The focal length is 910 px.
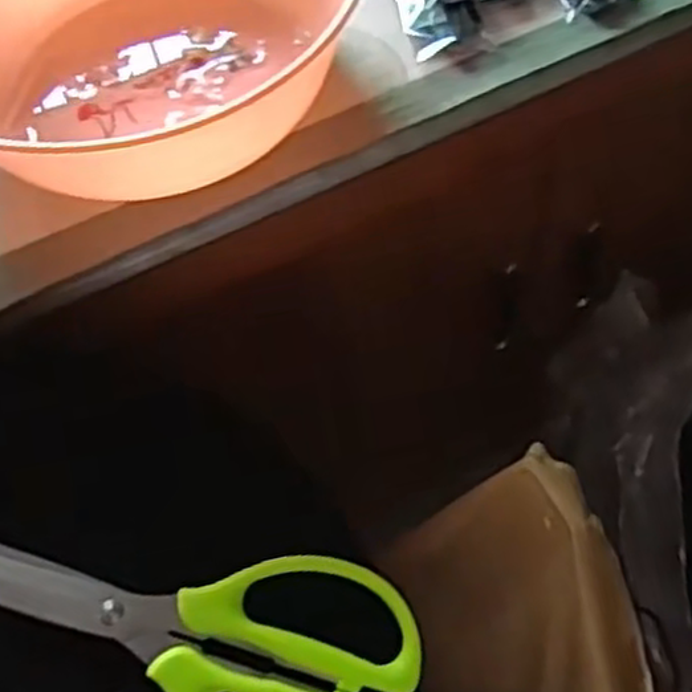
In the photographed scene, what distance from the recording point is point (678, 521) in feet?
2.025

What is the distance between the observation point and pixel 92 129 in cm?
49.0

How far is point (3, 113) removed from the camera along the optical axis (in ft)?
1.611

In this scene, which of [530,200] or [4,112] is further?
[530,200]

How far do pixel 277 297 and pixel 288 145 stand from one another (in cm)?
14.7

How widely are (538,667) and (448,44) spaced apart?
32.6 centimetres

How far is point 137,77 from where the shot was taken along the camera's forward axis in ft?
1.661

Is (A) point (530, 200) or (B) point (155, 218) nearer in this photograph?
(B) point (155, 218)

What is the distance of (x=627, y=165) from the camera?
675mm

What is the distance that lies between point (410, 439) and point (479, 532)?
8.53 inches

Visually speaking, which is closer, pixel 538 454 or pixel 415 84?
pixel 538 454

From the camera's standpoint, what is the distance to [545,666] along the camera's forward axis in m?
0.436

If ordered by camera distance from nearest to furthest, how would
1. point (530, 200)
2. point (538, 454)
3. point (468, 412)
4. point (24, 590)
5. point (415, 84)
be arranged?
1. point (24, 590)
2. point (538, 454)
3. point (415, 84)
4. point (530, 200)
5. point (468, 412)

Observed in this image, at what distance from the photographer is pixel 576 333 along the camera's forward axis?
745mm

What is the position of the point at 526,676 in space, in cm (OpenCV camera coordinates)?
(8.8, 15.8, 44.5)

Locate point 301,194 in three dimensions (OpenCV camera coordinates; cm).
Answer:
(-2.4, -8.2, 48.6)

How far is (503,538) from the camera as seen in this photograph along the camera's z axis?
17.31 inches

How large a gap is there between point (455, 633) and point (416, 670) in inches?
3.03

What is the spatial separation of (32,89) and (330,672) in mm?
338

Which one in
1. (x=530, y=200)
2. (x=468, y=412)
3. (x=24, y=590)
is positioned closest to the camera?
(x=24, y=590)

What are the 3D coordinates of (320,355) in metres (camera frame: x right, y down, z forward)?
(-0.017, 0.006, 0.620)

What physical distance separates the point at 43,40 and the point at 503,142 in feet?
0.887

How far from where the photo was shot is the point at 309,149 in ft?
1.555
